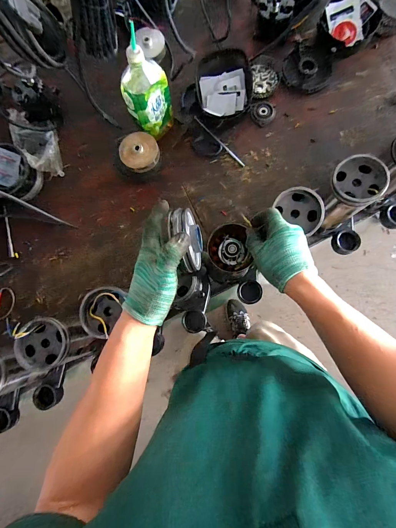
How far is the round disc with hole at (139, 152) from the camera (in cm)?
60.8
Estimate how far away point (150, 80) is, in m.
0.54
